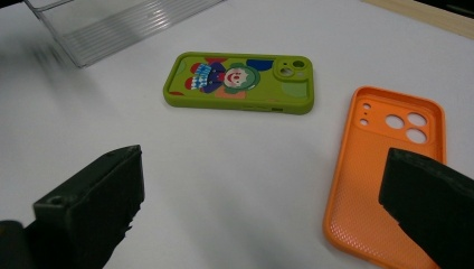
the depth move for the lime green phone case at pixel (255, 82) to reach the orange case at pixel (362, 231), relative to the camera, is closer
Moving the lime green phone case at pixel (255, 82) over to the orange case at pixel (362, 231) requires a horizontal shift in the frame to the right.
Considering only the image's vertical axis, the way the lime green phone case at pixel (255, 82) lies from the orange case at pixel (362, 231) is up.
